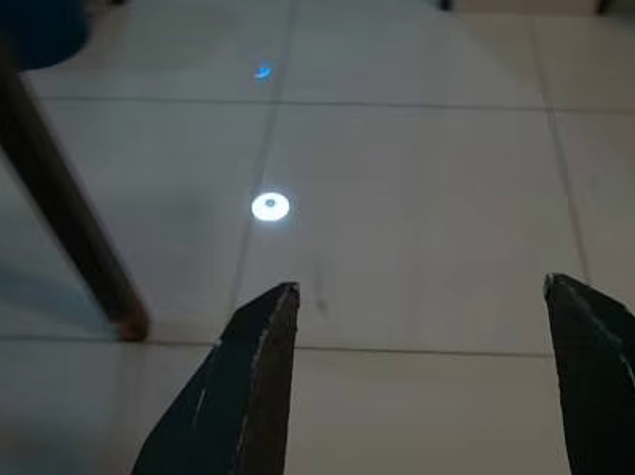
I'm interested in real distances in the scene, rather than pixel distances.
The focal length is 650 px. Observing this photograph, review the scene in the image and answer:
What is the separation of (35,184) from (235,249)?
377 millimetres

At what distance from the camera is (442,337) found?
885 millimetres

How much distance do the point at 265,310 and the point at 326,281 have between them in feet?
2.81

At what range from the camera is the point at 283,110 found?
117.6 cm

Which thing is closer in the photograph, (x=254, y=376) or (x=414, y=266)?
(x=254, y=376)

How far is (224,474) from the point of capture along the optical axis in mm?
69

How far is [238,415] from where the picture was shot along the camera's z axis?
2.99 inches

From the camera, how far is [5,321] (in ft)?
3.13

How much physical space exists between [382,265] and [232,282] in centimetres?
22.1

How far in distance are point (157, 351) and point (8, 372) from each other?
0.648 ft

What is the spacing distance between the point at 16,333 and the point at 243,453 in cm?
96.8

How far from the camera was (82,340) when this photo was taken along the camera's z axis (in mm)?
932

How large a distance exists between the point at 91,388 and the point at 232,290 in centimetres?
22.5

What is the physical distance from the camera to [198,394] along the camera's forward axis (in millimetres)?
81

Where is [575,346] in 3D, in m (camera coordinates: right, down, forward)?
(0.038, 0.016, 0.094)

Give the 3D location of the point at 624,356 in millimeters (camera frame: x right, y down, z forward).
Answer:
(38, 15, 79)

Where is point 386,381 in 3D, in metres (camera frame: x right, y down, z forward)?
(0.092, 0.190, 0.857)

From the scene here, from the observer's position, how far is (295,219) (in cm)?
102.7

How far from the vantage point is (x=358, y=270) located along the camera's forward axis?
0.96 m

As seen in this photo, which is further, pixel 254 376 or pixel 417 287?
pixel 417 287
